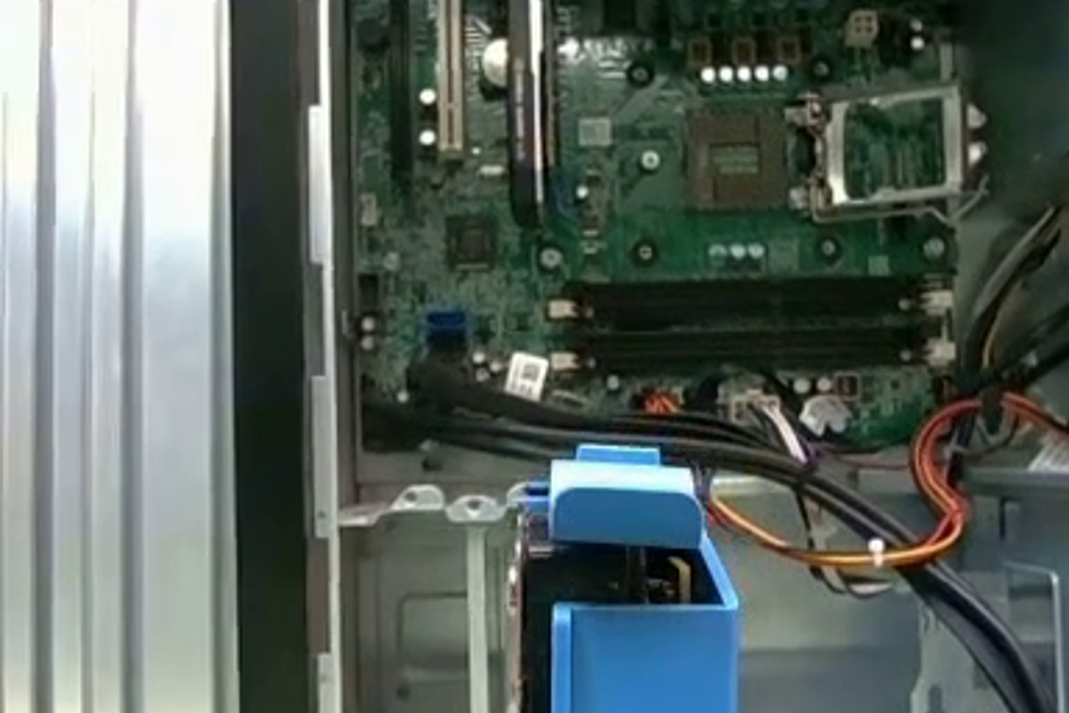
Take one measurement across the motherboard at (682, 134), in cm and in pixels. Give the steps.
Real size ~ 24.7 cm
Opposite edges: (354, 102), (964, 163)
Size in pixels = sqrt((964 - 354)**2 + (163 - 102)**2) = 613 px
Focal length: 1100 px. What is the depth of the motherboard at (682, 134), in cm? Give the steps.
Depth = focal length * real size / size in pixels = 1100 * 24.7 / 613 = 44.3 cm
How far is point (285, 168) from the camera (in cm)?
30.2
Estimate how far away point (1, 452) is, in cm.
47.7
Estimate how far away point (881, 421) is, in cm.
44.9
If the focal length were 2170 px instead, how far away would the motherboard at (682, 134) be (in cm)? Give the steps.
Depth = focal length * real size / size in pixels = 2170 * 24.7 / 613 = 87.4 cm
